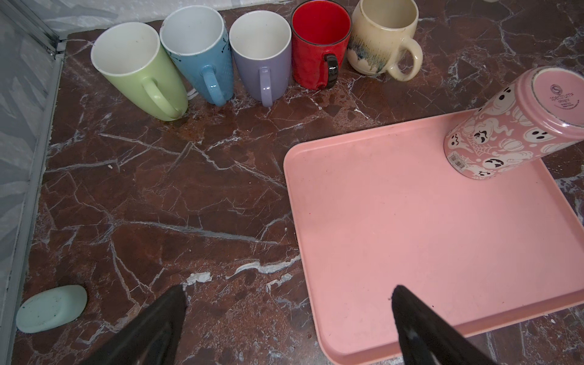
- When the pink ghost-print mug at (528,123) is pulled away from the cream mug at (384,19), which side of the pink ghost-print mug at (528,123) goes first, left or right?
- right
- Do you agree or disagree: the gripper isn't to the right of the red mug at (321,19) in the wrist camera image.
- agree
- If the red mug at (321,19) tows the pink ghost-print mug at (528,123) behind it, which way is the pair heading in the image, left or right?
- left
